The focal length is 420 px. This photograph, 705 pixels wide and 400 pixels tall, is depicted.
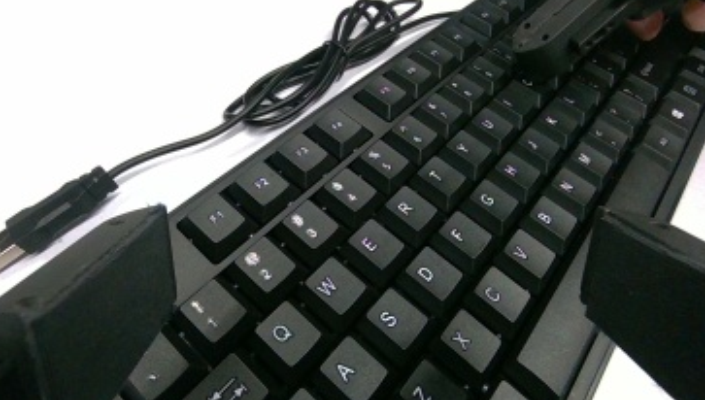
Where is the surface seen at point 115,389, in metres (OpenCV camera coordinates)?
(-0.038, 0.031, 0.066)

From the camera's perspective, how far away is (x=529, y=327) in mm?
125

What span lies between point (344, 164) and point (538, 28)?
10.1 centimetres

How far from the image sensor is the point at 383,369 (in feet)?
0.36

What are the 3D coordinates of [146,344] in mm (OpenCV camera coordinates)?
(-37, 26, 75)

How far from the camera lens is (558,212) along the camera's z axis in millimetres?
148

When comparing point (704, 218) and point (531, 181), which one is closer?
point (531, 181)

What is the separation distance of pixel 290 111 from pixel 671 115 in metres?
0.17

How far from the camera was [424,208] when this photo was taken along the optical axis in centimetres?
14.1

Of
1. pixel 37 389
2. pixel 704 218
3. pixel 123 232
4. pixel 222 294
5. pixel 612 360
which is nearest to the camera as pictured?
pixel 37 389

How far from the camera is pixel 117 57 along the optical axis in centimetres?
19.4

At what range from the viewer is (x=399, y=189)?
0.15 metres

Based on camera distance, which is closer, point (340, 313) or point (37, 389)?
point (37, 389)

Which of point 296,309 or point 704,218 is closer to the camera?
point 296,309

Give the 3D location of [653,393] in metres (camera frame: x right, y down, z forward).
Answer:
(0.093, 0.060, 0.134)

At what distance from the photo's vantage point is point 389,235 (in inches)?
5.24

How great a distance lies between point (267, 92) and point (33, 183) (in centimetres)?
9.4

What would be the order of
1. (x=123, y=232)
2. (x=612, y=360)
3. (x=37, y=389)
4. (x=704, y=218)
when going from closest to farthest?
(x=37, y=389) → (x=123, y=232) → (x=612, y=360) → (x=704, y=218)

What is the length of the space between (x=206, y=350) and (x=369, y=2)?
0.644 feet

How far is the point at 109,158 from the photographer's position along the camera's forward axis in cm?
16.0

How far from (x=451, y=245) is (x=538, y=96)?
3.58 inches

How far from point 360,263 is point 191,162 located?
0.08 metres

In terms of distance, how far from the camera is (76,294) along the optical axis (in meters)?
0.06
